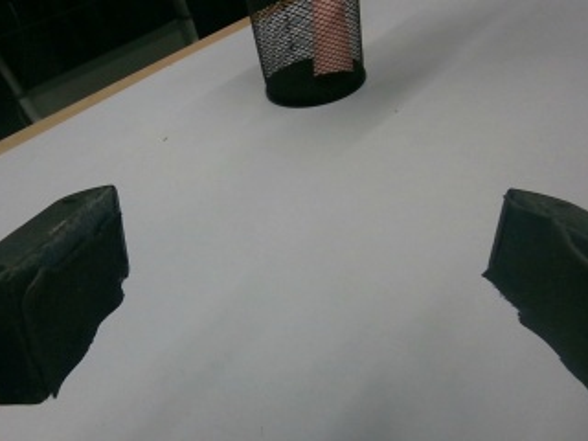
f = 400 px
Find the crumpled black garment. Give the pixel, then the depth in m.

I can't spot any crumpled black garment.

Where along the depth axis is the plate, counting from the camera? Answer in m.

This photo doesn't show any plate.

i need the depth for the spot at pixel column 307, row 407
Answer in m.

Estimated at 0.140 m.

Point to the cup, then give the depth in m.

column 307, row 48, 0.294 m

